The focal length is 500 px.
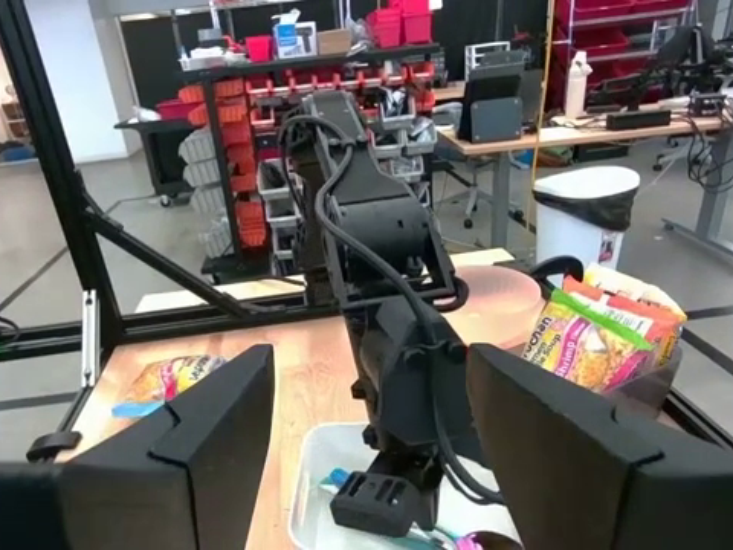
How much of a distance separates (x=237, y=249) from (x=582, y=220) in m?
1.828

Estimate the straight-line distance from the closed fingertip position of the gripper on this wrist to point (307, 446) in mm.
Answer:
469

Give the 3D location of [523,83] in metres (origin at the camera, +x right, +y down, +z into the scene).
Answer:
(0.707, -0.876, 2.323)

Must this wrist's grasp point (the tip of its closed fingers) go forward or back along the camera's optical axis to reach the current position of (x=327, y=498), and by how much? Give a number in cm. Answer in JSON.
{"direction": "forward", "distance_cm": 39.1}

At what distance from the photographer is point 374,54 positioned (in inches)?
86.21

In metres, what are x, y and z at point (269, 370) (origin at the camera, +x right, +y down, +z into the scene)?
(-0.019, 0.018, 0.094)

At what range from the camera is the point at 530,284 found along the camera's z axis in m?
0.768

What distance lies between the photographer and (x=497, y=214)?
285.0cm

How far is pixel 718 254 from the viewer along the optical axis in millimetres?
2883

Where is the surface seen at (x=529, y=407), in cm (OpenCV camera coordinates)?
(2.6, 2.1, 8.2)

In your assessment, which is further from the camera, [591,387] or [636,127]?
[636,127]

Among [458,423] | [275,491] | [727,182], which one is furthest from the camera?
[727,182]

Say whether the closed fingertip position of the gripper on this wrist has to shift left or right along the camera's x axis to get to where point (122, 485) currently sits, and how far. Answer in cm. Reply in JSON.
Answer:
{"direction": "left", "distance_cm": 2.2}

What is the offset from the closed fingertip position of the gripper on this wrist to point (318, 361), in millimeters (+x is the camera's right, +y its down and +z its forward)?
(-73, 108, 615)

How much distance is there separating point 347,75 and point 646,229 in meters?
2.193

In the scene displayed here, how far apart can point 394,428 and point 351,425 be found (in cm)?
26.0

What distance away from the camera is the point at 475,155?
91.19 inches

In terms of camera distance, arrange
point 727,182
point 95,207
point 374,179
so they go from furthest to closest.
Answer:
point 727,182
point 95,207
point 374,179

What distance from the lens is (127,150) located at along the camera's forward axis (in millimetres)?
5230

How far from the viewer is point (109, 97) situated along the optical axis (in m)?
4.950

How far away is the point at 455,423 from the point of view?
300mm

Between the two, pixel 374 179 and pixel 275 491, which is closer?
pixel 374 179

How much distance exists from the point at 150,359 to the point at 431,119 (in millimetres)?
1942

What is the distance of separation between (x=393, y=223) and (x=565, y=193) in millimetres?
2052

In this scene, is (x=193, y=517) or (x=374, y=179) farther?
(x=374, y=179)

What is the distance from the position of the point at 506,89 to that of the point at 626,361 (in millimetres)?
2038

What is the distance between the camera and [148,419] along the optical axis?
0.219 ft
